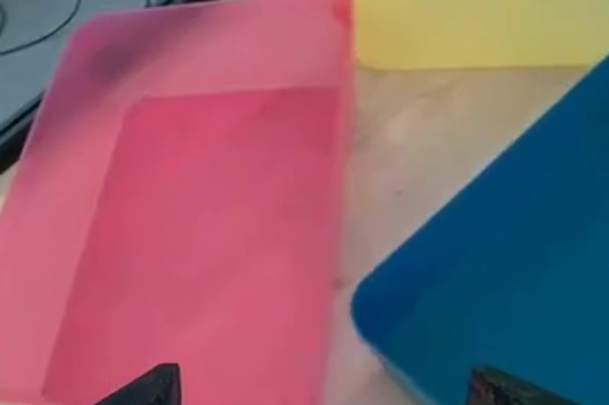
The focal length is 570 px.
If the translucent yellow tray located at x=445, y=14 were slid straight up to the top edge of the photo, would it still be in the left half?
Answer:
no
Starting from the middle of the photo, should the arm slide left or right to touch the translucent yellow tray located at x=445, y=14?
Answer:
right
